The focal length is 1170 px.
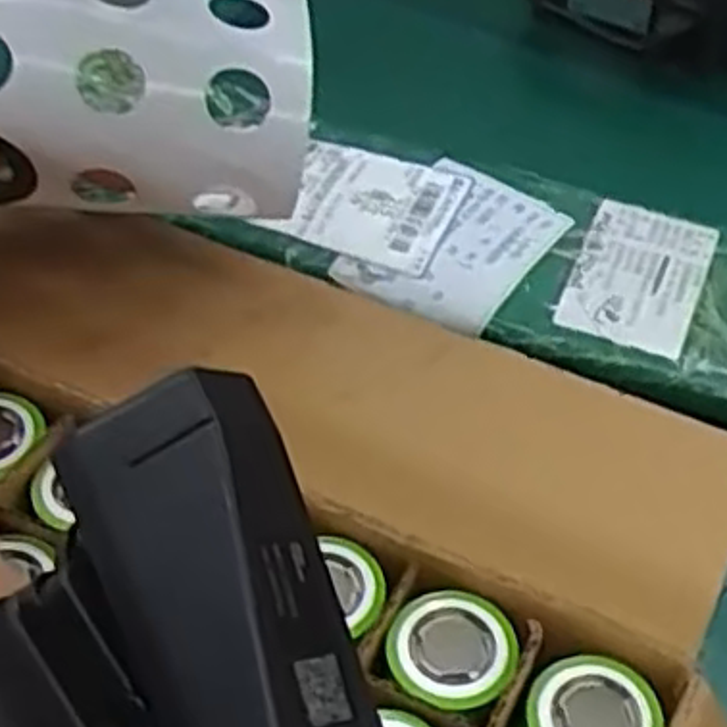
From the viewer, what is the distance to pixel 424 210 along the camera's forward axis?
1.927ft

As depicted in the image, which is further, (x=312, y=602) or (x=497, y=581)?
(x=497, y=581)

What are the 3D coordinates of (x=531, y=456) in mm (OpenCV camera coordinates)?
(48, 26, 330)

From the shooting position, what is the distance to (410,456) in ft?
1.067

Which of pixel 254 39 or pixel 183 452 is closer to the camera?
pixel 183 452

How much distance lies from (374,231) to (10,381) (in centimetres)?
26.8

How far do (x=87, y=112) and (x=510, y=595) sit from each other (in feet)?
0.554

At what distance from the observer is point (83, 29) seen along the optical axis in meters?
0.326

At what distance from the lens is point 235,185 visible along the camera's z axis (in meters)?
0.333

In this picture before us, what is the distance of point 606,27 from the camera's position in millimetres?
729

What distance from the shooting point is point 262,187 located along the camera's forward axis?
13.30 inches

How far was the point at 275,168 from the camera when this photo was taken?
342mm

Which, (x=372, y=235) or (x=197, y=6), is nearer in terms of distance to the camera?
(x=197, y=6)

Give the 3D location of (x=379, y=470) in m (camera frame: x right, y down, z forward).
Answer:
(0.005, 0.029, 0.321)

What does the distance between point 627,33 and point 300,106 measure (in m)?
0.440

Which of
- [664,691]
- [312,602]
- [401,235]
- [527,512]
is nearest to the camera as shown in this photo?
[312,602]

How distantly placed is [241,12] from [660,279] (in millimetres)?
296

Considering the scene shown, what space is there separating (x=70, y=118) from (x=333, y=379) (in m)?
0.104

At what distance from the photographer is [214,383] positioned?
0.648 feet

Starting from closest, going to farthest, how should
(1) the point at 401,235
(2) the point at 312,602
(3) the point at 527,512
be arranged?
(2) the point at 312,602
(3) the point at 527,512
(1) the point at 401,235

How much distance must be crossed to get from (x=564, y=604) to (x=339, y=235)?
0.320 m

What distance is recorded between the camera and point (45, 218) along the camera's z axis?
401 millimetres

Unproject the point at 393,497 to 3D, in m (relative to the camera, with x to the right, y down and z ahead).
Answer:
(0.008, 0.036, 0.313)
